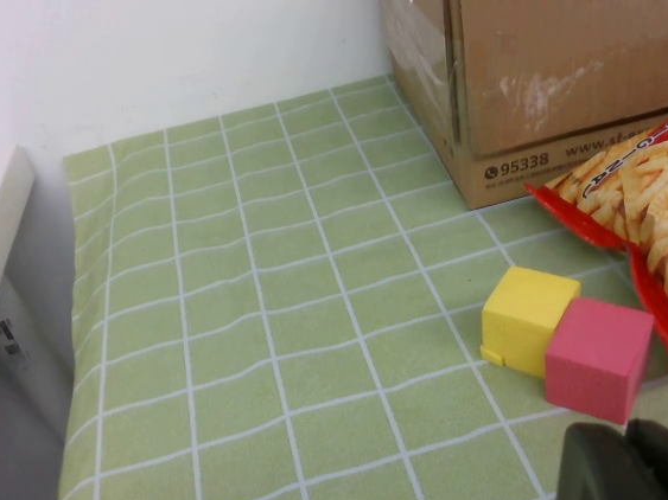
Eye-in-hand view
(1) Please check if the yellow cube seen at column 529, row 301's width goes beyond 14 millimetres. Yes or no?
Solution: yes
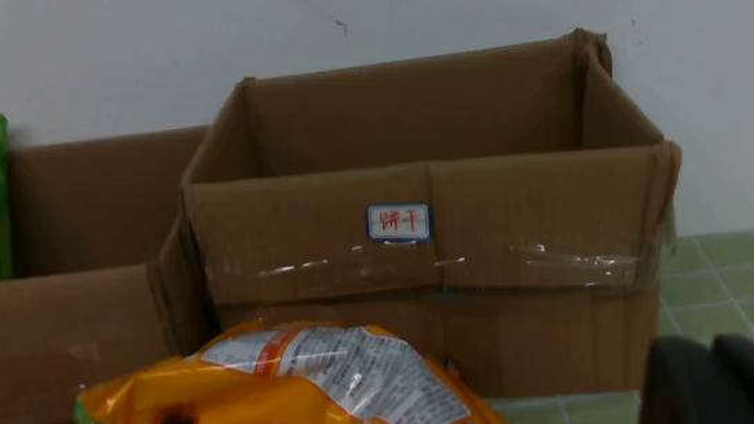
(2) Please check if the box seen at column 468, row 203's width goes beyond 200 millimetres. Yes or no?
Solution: yes
